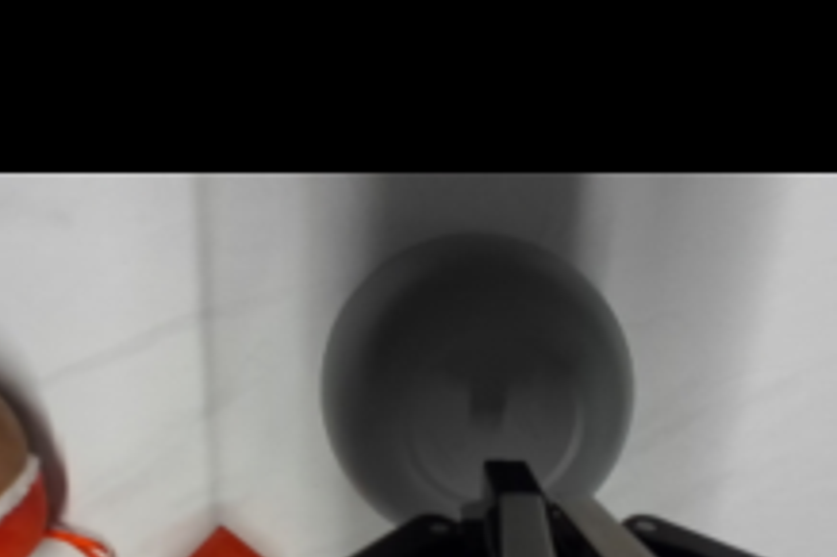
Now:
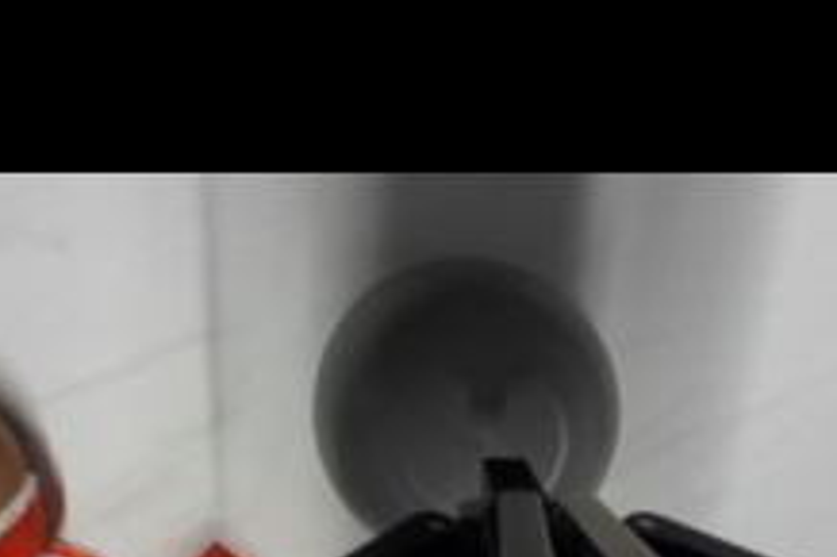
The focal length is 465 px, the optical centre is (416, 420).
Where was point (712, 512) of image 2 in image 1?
[721, 496]
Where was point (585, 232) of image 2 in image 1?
[598, 209]
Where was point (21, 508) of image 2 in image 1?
[23, 490]
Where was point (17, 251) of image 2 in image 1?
[14, 226]
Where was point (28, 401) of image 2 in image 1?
[28, 382]
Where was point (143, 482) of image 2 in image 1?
[147, 464]
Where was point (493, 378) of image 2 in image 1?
[506, 356]
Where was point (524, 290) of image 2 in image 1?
[537, 266]
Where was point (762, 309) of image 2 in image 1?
[776, 289]
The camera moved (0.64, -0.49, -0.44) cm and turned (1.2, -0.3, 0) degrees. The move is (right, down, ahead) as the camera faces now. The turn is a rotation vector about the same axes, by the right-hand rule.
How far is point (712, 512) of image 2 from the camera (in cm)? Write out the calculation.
In image 1: (721, 496)
Lens distortion: small
Without the rotation = (721, 496) rotated by (-1.2, 0.3, 0) degrees = (726, 506)
Disparity in x = 726 - 712 = 14 px
Pixels from centre = 726 - 416 = 310 px
Depth = (focal length * move right - pixels from centre * move ahead) / disparity = (465 * 0.64 - 310 * (-0.44)) / 14 = (297.6 - (-136.4)) / 14 = 434 / 14 = 31.0 cm
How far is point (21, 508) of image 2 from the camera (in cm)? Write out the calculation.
In image 1: (23, 490)
Lens distortion: small
Without the rotation = (23, 490) rotated by (-1.2, 0.3, 0) degrees = (26, 500)
Disparity in y = 500 - 508 = -8 px, too small to triangulate
Estimated depth ~ 25.0 cm
